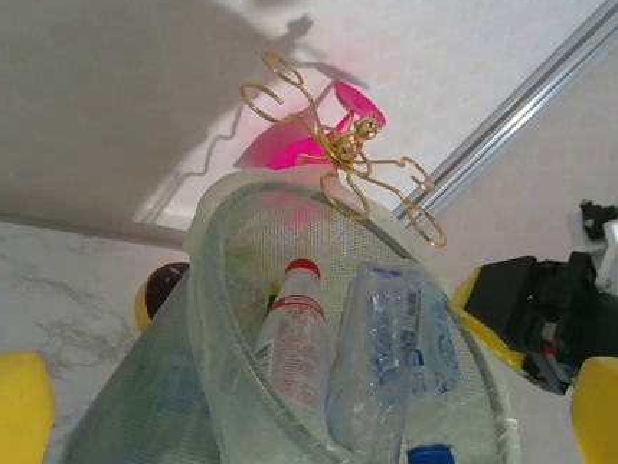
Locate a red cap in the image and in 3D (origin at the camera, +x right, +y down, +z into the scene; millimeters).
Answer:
(303, 265), at (-5, 28, 474)

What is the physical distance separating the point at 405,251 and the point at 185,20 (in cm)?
30.1

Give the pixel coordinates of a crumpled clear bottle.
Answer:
[383,355]

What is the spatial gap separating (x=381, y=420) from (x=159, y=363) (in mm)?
148

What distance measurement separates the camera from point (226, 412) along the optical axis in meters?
0.30

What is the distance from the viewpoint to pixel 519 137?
0.85 metres

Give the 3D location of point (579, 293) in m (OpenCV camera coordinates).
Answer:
(0.163, 0.037, 0.340)

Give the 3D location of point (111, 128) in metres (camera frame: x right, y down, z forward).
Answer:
(-0.212, -0.110, 0.598)

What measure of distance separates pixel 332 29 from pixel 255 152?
183mm

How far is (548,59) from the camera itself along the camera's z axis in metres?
0.79

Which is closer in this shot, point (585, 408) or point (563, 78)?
point (585, 408)

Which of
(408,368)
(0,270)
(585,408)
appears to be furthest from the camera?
(0,270)

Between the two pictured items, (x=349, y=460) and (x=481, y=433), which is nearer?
(x=349, y=460)

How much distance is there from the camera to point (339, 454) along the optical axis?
0.28 metres

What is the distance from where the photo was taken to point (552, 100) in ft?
2.68

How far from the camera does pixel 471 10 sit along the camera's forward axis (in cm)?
65.9

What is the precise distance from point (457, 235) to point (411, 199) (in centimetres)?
9.5

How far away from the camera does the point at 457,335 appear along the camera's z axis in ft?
1.58

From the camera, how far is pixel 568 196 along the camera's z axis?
0.79 m

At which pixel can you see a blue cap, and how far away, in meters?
(431,458), 0.381 meters
